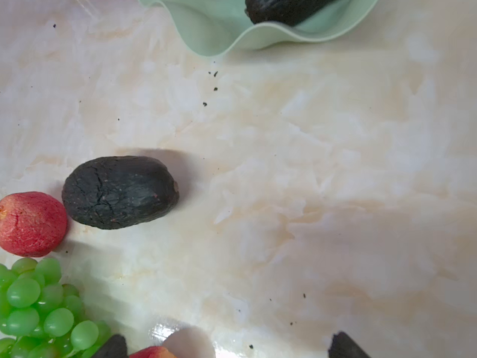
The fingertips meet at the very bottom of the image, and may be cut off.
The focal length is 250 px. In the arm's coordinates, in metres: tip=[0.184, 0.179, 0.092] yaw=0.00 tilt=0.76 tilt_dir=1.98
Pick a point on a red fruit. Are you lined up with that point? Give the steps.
Red fruit: at (29, 226)
Going straight down, the gripper lands at: (267, 309)
Gap right in the picture ≈ -0.193 m
Gap up in the picture ≈ 0.059 m
Picture right, in the arm's axes = (cos(yaw), sin(yaw)) = (cos(0.00), sin(0.00)) = (1.000, 0.000)
Picture up, in the arm's axes = (-sin(yaw), cos(yaw)) = (0.000, 1.000)
Move = gap right * picture right + gap up * picture up = -0.193 * (1.000, 0.000) + 0.059 * (0.000, 1.000) = (-0.193, 0.059) m
Goal = tip + move = (0.184, 0.179) + (-0.193, 0.059) = (-0.009, 0.238) m
Distance to move = sqrt((-0.193)^2 + 0.059^2) = 0.202 m
Lined up (within 0.02 m)? 0.202 >= 0.02, so no
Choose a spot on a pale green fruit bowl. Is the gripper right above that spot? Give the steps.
Pale green fruit bowl: at (204, 3)
Going straight down, the gripper lands at: (267, 309)
Gap right in the picture ≈ -0.046 m
Gap up in the picture ≈ 0.246 m
Picture right, in the arm's axes = (cos(yaw), sin(yaw)) = (cos(0.00), sin(0.00)) = (1.000, 0.000)
Picture up, in the arm's axes = (-sin(yaw), cos(yaw)) = (0.000, 1.000)
Move = gap right * picture right + gap up * picture up = -0.046 * (1.000, 0.000) + 0.246 * (0.000, 1.000) = (-0.046, 0.246) m
Goal = tip + move = (0.184, 0.179) + (-0.046, 0.246) = (0.138, 0.425) m
Distance to move = sqrt((-0.046)^2 + 0.246^2) = 0.250 m
Lined up (within 0.02 m)? 0.250 >= 0.02, so no
